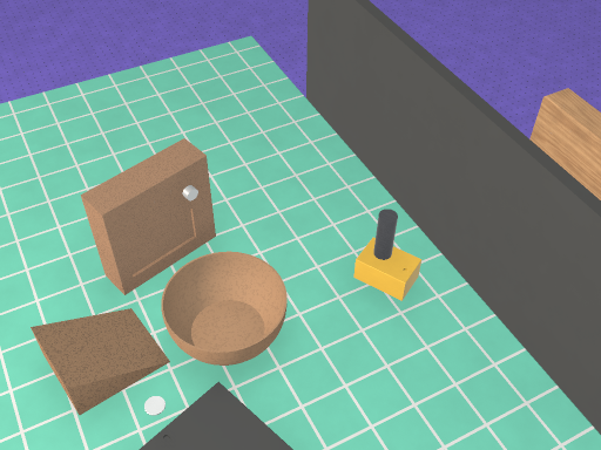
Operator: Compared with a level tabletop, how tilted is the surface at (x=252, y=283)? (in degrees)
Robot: 63
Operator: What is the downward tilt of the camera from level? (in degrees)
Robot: 47
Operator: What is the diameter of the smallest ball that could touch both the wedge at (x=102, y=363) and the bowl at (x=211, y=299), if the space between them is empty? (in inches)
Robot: 1
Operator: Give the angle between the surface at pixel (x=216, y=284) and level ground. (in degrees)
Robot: 58
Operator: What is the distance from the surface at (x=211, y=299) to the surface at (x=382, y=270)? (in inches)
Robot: 8
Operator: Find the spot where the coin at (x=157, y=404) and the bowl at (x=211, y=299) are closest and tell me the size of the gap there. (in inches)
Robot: 2
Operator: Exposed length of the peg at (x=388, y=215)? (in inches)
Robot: 3
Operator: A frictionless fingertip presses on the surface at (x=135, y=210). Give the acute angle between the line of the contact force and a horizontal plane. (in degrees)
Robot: 0
